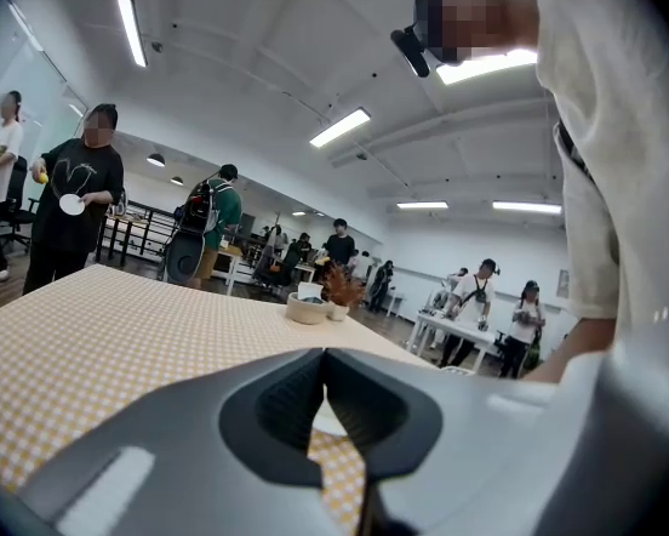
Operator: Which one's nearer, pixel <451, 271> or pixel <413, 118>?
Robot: pixel <413, 118>
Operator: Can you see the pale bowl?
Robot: yep
